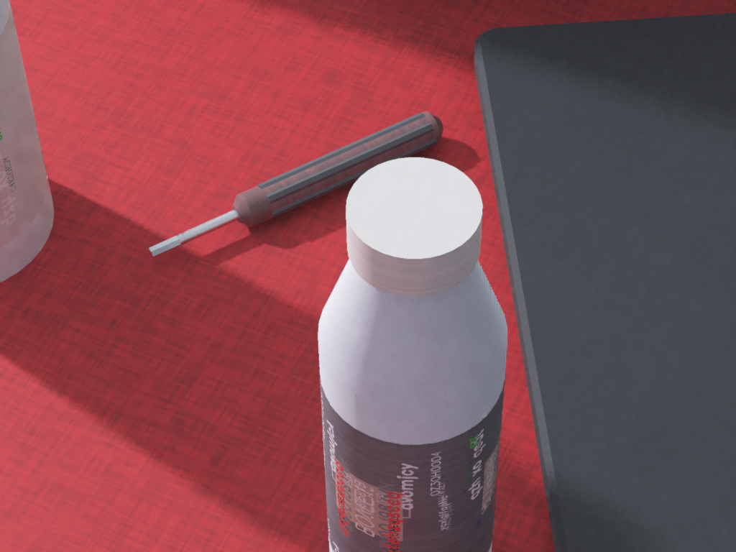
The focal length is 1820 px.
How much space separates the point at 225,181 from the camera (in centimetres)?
60.3

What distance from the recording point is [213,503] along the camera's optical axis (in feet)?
1.713

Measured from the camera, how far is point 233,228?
58.9 centimetres

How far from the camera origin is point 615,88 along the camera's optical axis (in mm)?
612

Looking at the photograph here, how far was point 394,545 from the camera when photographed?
0.465 metres

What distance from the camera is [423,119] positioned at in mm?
603

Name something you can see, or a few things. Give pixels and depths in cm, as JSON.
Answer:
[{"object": "bottle", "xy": [412, 368], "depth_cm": 41.2}]

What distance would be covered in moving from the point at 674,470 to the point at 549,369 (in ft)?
0.160

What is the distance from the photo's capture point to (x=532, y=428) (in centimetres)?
53.7

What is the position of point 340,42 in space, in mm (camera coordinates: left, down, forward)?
(10, -83, 645)

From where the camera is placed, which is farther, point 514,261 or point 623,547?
point 514,261

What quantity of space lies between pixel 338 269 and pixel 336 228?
18mm

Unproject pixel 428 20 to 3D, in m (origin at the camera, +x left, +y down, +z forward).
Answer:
(-0.022, -0.092, 0.652)

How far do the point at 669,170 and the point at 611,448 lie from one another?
112 millimetres

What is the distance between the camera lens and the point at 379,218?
39.7 centimetres

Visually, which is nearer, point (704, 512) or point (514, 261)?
point (704, 512)

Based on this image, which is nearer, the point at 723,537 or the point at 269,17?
the point at 723,537

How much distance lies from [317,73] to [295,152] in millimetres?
39
